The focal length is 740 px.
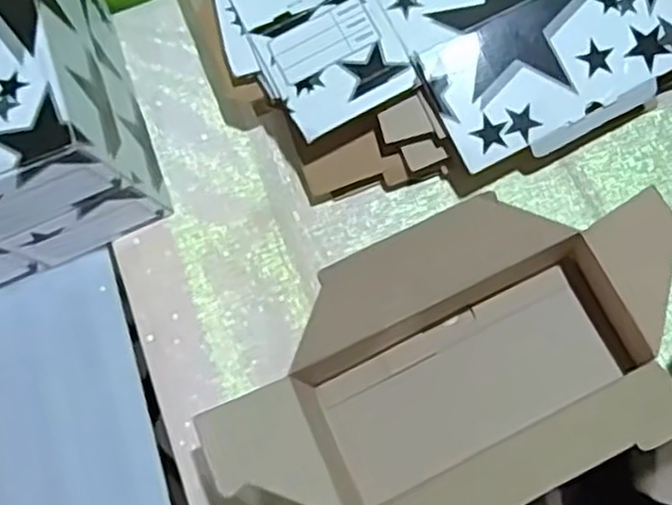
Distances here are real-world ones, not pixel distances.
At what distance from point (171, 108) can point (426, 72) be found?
286 millimetres

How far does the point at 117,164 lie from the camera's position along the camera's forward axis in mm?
671

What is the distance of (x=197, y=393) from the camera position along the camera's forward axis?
2.439ft

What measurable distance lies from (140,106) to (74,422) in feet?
0.997

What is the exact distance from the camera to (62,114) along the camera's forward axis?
604mm

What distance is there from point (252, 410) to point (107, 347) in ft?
0.690

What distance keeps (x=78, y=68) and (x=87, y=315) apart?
236 millimetres

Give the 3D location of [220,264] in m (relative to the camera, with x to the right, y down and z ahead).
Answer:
(-0.103, 0.007, 0.754)

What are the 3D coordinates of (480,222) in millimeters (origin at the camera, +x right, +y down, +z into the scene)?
(142, -30, 715)

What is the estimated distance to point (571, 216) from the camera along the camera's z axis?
27.72 inches

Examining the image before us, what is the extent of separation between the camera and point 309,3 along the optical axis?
689mm

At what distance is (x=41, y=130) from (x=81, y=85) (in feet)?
0.227

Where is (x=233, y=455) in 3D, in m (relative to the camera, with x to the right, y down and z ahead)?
(-0.069, 0.146, 0.600)

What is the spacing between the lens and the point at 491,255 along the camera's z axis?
2.356ft

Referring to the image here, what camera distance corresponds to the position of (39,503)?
0.733 m

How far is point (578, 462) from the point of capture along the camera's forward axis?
531 mm

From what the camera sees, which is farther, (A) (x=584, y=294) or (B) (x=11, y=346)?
(B) (x=11, y=346)

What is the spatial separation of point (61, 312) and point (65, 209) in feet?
0.425

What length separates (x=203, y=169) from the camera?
787mm
